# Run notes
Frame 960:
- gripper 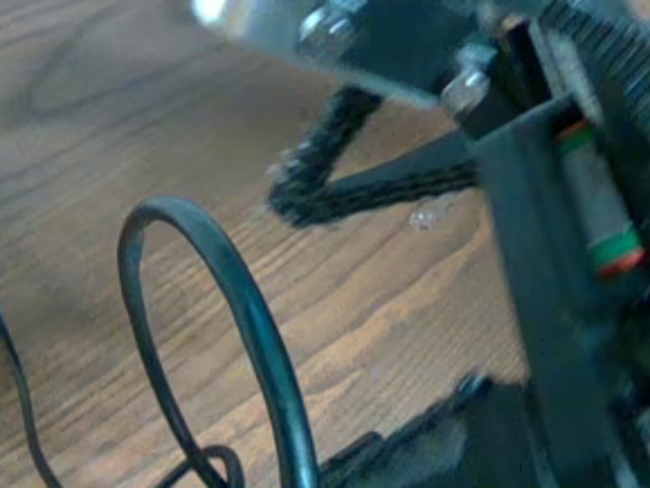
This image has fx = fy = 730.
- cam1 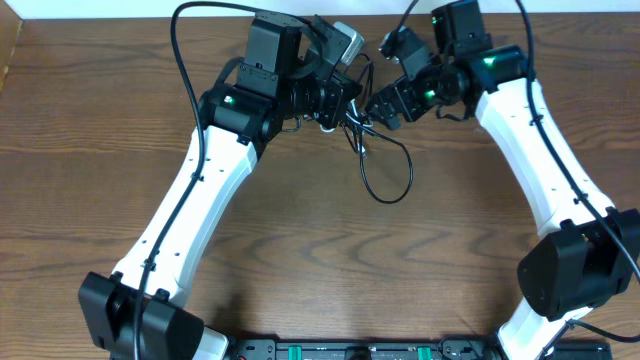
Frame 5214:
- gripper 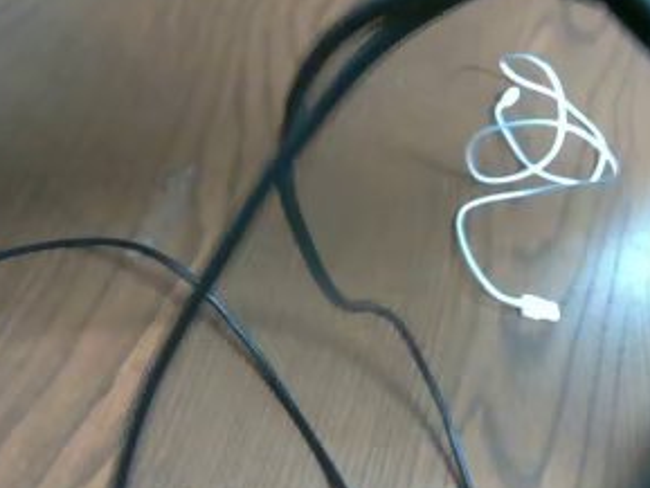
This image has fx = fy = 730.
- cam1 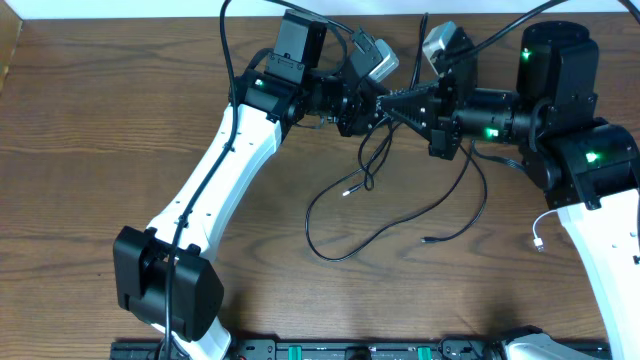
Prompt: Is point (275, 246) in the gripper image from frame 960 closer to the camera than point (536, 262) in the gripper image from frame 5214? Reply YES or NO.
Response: YES.

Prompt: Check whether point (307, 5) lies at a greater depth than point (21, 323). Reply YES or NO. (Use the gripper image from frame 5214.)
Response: YES.

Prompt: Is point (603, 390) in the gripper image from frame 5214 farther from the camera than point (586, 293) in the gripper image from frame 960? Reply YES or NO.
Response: YES.

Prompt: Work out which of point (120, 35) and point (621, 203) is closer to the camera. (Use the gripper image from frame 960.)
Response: point (621, 203)

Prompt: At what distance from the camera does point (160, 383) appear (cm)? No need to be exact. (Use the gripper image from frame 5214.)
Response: 38

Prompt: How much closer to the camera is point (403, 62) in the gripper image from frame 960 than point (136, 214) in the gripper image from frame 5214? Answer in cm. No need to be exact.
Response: 32

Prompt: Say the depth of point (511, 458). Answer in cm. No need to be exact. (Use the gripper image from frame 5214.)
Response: 43

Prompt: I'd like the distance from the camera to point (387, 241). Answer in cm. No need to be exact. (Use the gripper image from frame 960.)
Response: 46

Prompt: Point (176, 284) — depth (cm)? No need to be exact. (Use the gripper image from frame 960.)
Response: 41

